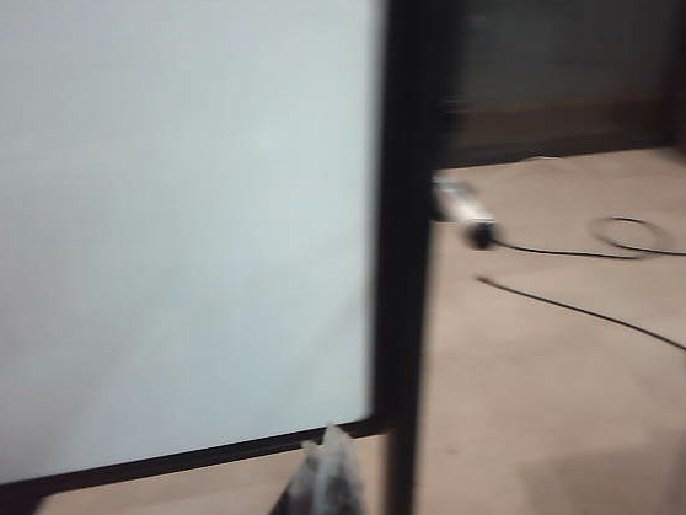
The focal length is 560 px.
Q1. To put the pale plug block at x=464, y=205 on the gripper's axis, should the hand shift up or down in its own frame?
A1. Down

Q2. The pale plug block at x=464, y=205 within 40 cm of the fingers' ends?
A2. Yes

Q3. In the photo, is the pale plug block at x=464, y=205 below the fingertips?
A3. No

